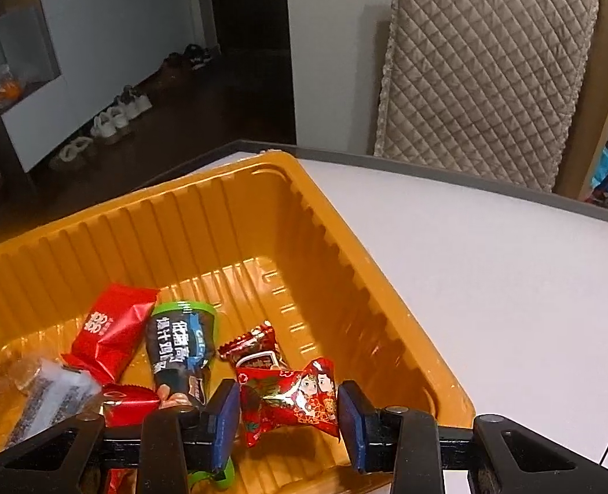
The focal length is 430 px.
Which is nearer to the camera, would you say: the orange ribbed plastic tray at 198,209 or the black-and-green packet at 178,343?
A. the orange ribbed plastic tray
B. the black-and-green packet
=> B
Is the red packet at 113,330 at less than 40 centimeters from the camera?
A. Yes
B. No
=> A
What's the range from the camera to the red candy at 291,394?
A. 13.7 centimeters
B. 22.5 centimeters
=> A
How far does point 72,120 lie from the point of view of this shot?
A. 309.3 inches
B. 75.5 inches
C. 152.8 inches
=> B
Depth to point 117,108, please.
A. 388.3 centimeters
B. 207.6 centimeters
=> B
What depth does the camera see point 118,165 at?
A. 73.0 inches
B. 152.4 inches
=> A
